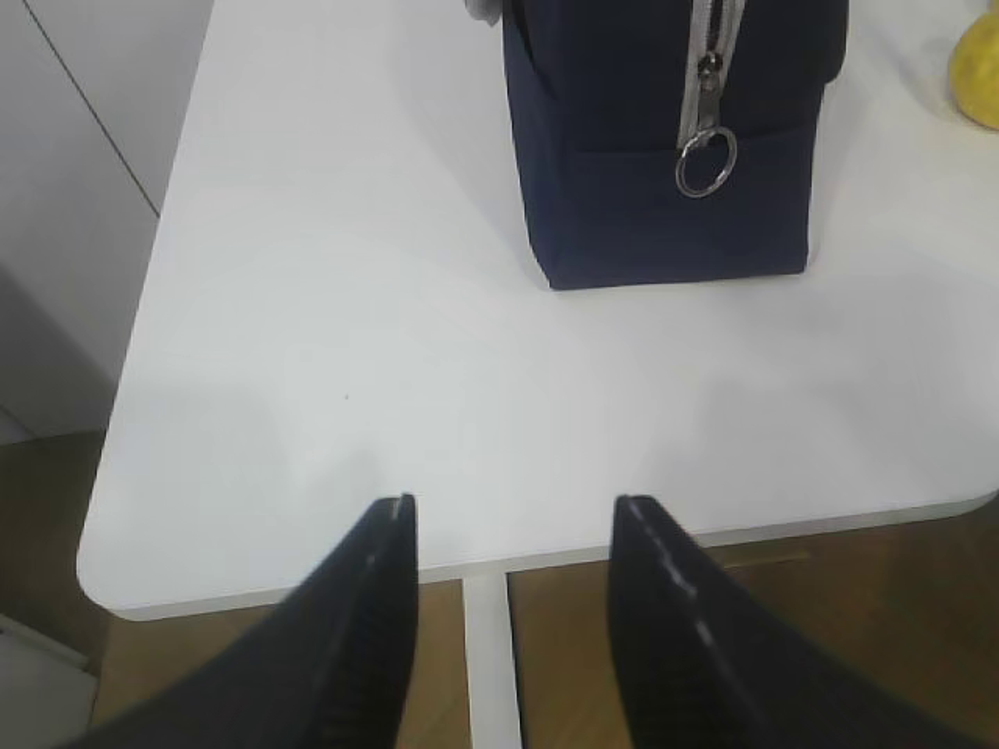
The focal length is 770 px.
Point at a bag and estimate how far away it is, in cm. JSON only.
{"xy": [664, 116], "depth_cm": 34.8}
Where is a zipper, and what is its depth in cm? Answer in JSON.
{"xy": [706, 31], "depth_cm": 32.1}
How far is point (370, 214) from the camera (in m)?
0.48
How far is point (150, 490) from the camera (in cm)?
39.4
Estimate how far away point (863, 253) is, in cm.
43.0
